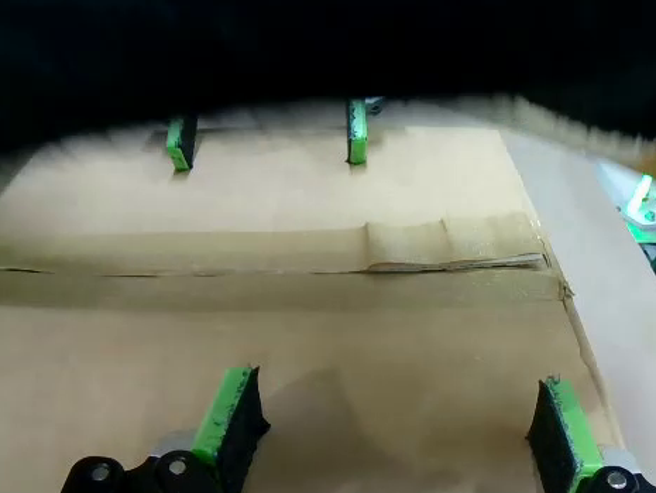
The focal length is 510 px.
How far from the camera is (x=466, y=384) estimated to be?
16.1 centimetres

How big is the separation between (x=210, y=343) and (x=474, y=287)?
0.335ft

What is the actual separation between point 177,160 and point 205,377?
0.129 meters

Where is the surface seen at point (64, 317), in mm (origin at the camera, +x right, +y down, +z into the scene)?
(-108, 28, 189)

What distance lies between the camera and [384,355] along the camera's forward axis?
6.81 inches

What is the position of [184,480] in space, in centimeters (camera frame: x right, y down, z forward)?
(-2.9, 4.6, 9.2)

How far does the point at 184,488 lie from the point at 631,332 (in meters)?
0.317

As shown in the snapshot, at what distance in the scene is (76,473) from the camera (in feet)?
0.295

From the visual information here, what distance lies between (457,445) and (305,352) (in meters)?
0.061

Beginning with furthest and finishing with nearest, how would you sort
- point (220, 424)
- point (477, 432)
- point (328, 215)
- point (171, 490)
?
point (328, 215) → point (477, 432) → point (220, 424) → point (171, 490)

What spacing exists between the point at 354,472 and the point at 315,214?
0.126 metres

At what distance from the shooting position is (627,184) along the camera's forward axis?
0.570 metres

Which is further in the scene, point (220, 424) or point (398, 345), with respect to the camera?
point (398, 345)

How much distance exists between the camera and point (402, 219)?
226 mm

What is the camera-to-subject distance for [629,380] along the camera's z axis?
0.273 meters

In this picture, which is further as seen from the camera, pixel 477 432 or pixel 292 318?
pixel 292 318

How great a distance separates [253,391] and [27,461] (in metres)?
0.081

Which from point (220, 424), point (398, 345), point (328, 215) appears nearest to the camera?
point (220, 424)

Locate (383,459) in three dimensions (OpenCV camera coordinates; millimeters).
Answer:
(15, 60, 136)

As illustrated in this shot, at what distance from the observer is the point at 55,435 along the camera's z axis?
0.463 ft

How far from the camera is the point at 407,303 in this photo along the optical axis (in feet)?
0.626

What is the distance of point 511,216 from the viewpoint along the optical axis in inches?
8.79
